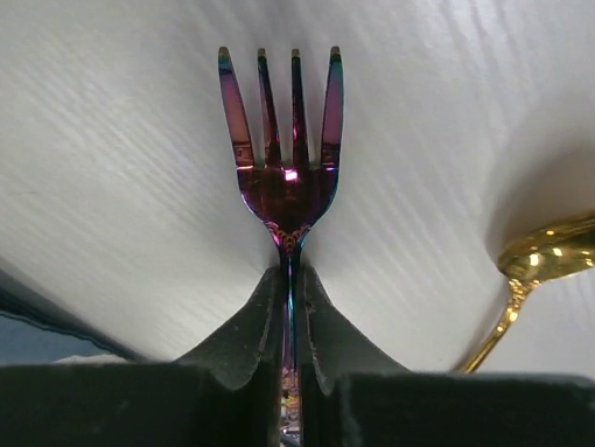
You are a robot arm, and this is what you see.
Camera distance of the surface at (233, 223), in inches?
5.3 in.

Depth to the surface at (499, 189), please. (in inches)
5.0 in.

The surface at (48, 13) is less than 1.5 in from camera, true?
No.

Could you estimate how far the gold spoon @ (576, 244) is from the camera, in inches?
4.7 in.

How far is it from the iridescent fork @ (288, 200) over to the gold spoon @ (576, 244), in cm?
7.8 cm.

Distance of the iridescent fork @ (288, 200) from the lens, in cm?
11.7 cm.

